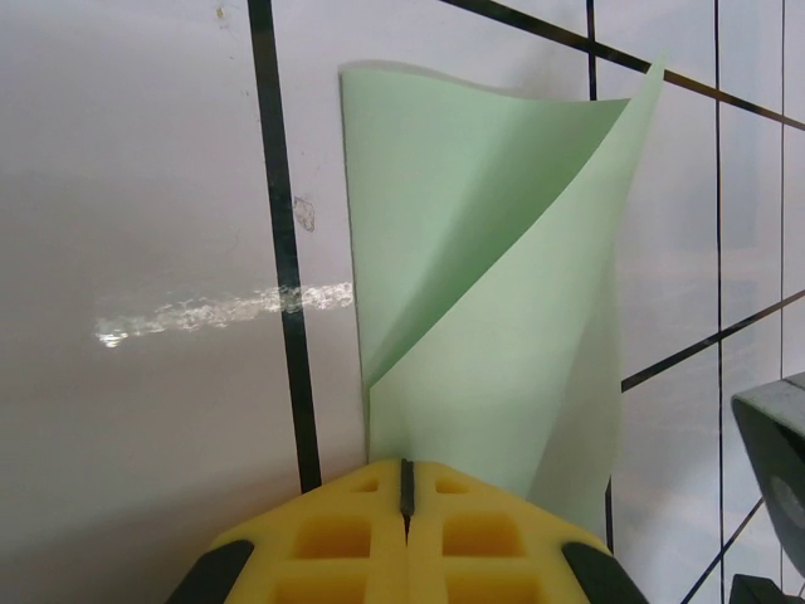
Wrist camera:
Compute the x-y correction (end-effector frame, no approach) needed to point the gripper at the paper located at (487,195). Use cm. Format: JSON Count right and up as positive. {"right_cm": 1.8, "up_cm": 4.5}
What's the approach-axis offset to the paper from the fingertips, in cm? Format: JSON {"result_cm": 4.2}
